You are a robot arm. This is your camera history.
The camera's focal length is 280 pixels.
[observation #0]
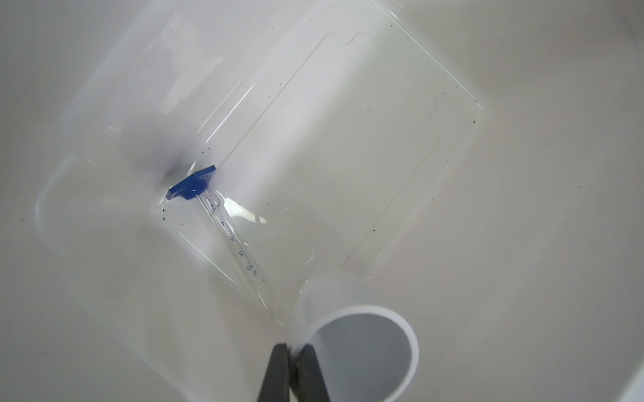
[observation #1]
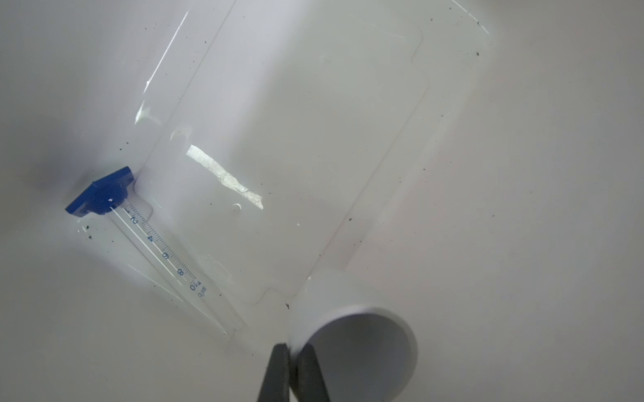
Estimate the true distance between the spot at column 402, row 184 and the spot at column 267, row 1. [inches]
5.8 inches
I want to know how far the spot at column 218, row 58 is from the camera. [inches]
7.0 inches
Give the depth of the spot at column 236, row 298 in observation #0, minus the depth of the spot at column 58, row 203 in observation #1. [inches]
2.5 inches
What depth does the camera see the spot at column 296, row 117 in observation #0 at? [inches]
9.7 inches
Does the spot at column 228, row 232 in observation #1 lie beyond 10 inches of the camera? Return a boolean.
False
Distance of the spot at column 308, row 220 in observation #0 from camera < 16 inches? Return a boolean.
True
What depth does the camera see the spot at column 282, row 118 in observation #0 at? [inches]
9.6 inches
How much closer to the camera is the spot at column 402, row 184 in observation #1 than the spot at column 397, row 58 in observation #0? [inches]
2.3 inches
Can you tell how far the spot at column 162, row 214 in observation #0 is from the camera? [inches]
8.9 inches
